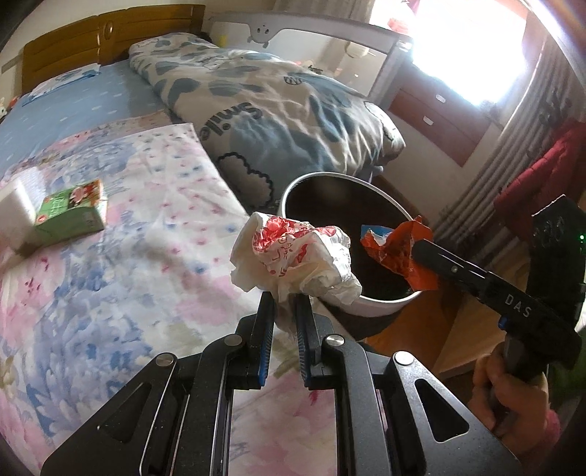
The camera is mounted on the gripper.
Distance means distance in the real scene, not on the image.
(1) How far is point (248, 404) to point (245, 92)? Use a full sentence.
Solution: The direct distance between point (248, 404) and point (245, 92) works out to 0.561m.
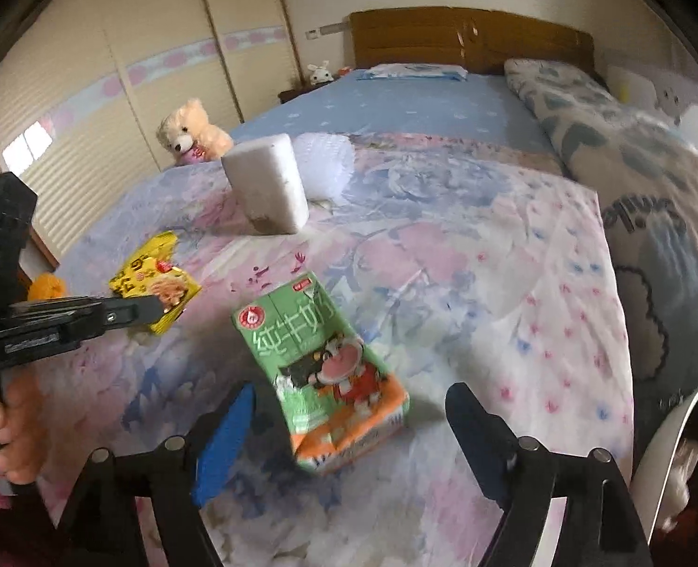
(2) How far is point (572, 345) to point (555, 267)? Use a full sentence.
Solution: The direct distance between point (572, 345) and point (555, 267) works out to 0.064m.
